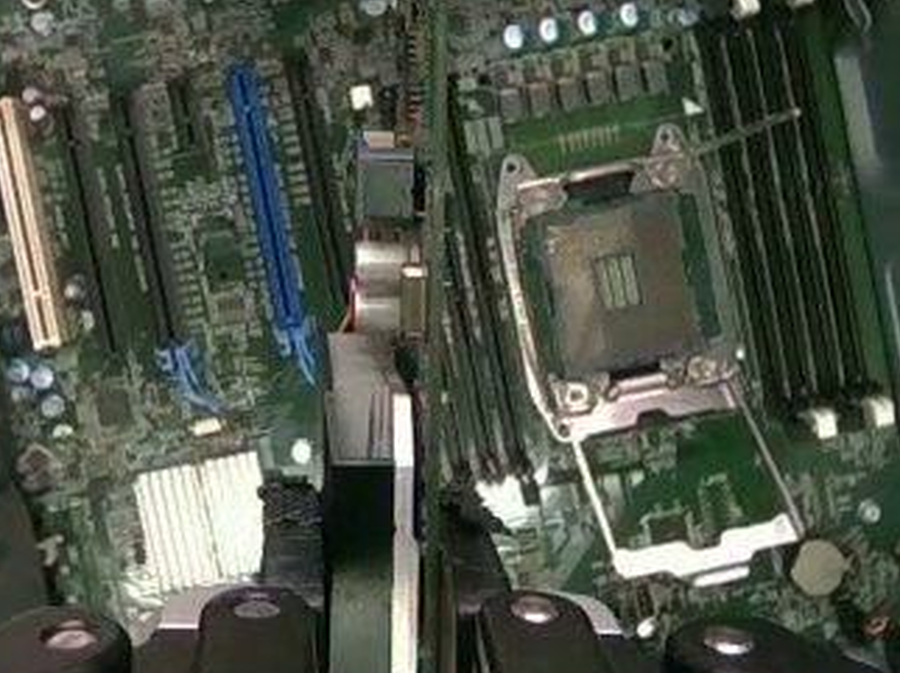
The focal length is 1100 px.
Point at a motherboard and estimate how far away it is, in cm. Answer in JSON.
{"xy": [582, 113], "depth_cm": 38.6}
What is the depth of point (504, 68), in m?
0.385
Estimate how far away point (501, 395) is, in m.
0.385
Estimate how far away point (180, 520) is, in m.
0.380
